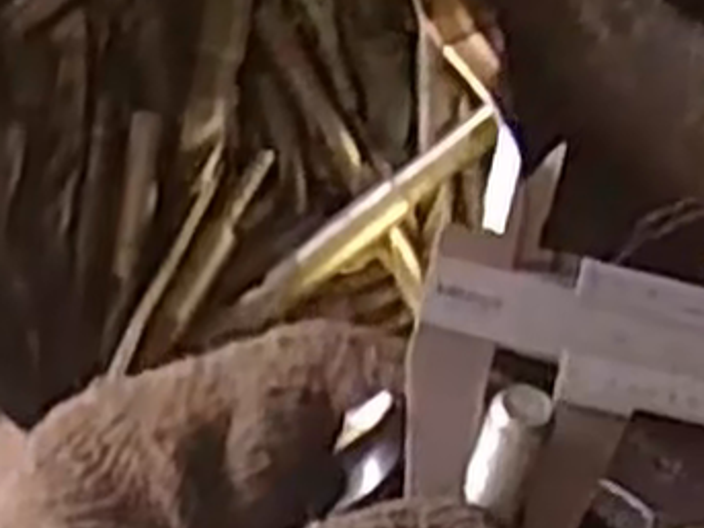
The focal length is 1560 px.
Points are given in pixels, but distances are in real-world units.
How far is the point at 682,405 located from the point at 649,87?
0.835 feet

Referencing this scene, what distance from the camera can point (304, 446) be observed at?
0.301 metres

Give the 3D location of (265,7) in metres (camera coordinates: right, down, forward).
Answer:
(-0.028, -0.083, 0.510)

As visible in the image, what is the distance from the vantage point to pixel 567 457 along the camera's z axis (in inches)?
11.48

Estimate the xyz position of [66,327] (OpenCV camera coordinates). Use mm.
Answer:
(-90, 20, 508)

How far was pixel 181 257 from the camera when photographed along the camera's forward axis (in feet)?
1.647

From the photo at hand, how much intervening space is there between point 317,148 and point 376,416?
229mm

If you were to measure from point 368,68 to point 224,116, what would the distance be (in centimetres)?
4.9

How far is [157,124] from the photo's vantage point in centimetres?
50.7

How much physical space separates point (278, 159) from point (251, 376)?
21.7 cm

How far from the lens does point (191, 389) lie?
0.304 m

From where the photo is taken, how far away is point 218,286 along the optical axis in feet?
1.663

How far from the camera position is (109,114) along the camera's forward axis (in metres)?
0.510

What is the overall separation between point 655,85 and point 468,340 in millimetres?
260

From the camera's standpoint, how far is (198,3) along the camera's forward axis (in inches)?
19.84

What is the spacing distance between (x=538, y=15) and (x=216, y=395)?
0.869 feet

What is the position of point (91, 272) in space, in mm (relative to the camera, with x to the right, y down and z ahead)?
(-82, 3, 508)

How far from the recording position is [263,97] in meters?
0.512
